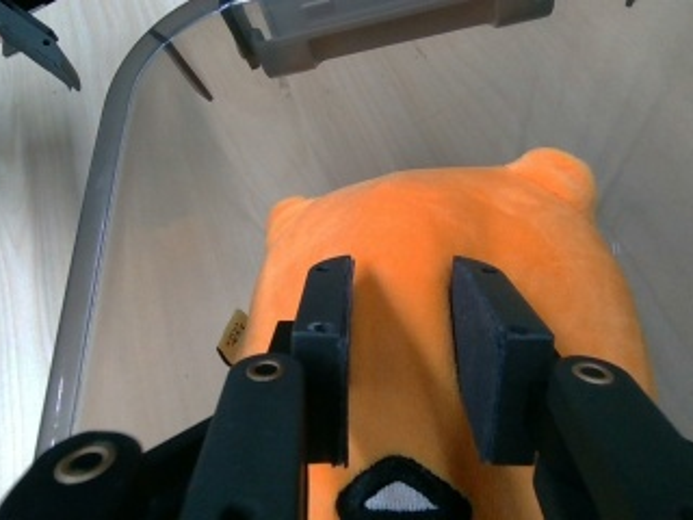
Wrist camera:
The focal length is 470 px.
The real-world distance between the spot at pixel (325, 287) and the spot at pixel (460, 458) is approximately 0.040 metres.
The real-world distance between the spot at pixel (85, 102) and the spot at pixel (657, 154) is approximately 0.355 metres.
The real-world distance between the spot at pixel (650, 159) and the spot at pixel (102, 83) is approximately 0.347 metres.
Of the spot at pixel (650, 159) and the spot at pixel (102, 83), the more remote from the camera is the spot at pixel (102, 83).
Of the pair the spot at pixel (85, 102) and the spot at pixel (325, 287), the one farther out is the spot at pixel (85, 102).
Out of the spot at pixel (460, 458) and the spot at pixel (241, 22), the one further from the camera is the spot at pixel (241, 22).
